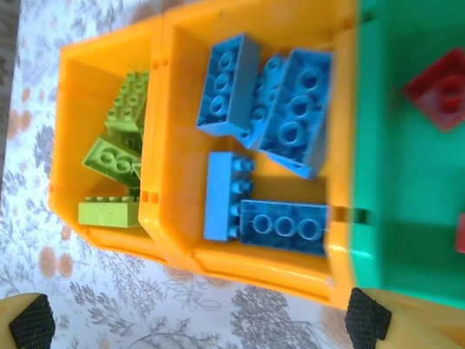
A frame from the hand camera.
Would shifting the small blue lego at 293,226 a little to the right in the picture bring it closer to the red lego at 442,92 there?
yes

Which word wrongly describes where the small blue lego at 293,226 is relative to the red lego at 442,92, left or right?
right

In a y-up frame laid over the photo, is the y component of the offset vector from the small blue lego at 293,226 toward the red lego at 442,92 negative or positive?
positive

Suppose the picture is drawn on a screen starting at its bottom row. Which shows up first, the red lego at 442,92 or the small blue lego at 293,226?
the small blue lego

